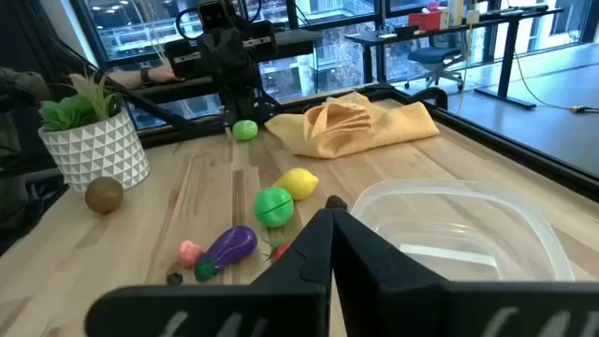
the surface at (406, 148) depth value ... 0.52 m
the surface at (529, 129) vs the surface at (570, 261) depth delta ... 2.48 m
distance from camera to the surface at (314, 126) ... 0.56 m
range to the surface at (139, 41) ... 3.02 m
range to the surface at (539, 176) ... 0.39 m
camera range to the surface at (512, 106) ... 3.29 m
